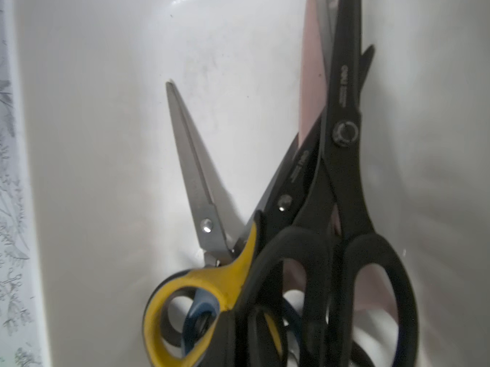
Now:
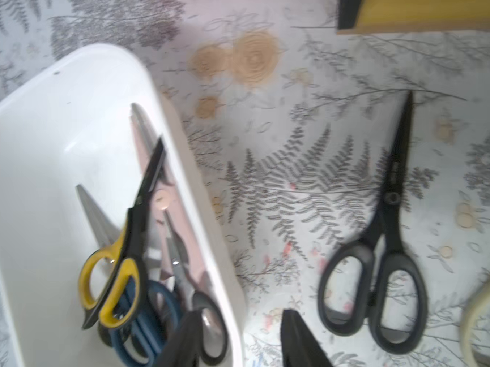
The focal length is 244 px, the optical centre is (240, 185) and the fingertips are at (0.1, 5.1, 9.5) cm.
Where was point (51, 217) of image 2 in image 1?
[118, 121]
